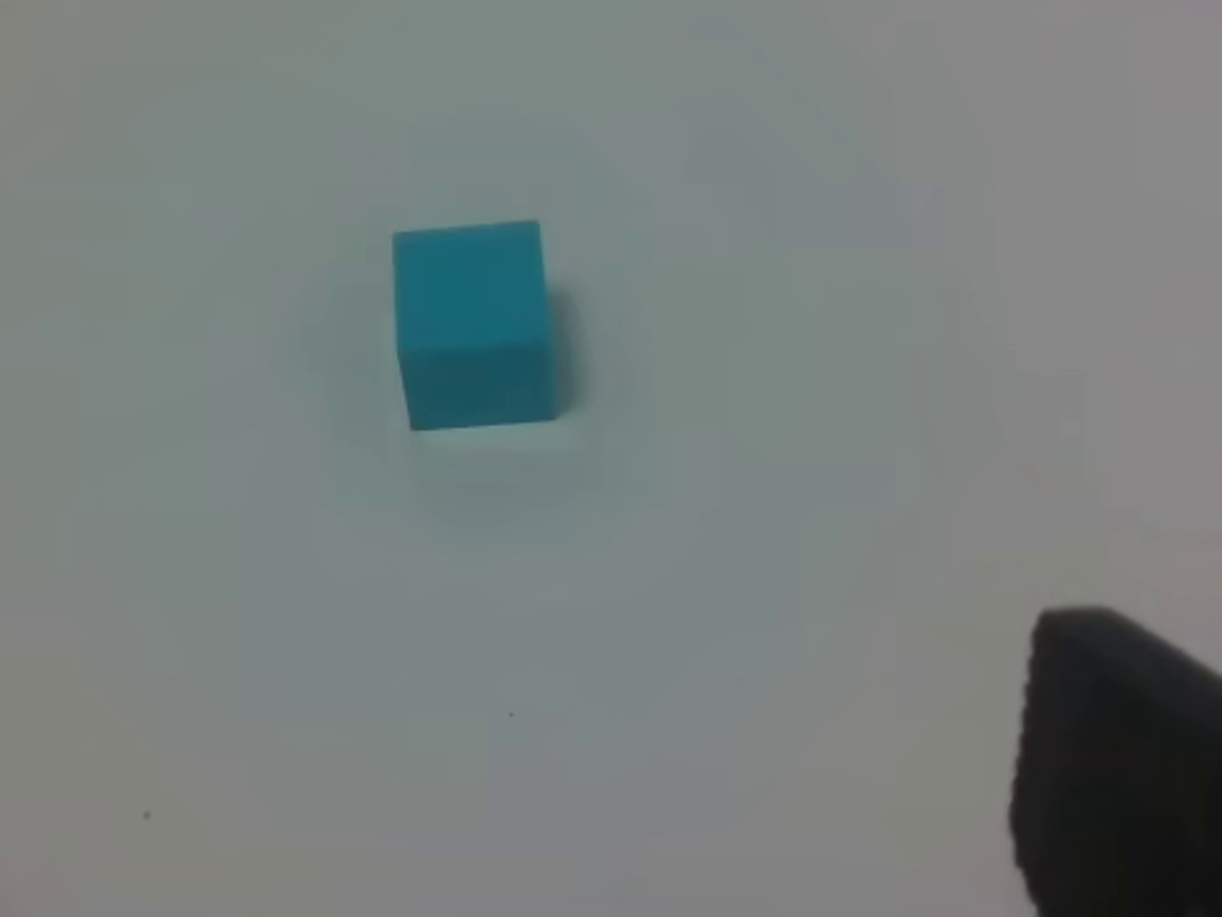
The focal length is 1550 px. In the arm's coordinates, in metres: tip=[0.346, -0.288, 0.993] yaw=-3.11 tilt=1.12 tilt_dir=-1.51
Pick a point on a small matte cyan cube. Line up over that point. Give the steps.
Small matte cyan cube: pixel (472, 291)
Where the gripper would land: below the picture
Offset right in the picture ≈ 0.010 m
Offset up in the picture ≈ 0.219 m
Picture right, in the arm's axes = (cos(yaw), sin(yaw)) = (cos(-3.11), sin(-3.11)) = (-1.000, -0.032)
Picture up, in the arm's axes = (-sin(yaw), cos(yaw)) = (0.032, -1.000)
Move = offset right * picture right + offset up * picture up = 0.010 * (-1.000, -0.032) + 0.219 * (0.032, -1.000) = (-0.003, -0.219) m
Target = tip + move = (0.346, -0.288) + (-0.003, -0.219) = (0.343, -0.507) m
Length of the move = sqrt((-0.003)^2 + (-0.219)^2) = 0.219 m
Lined up before the move (within 0.02 m)? 0.219 >= 0.02, so no
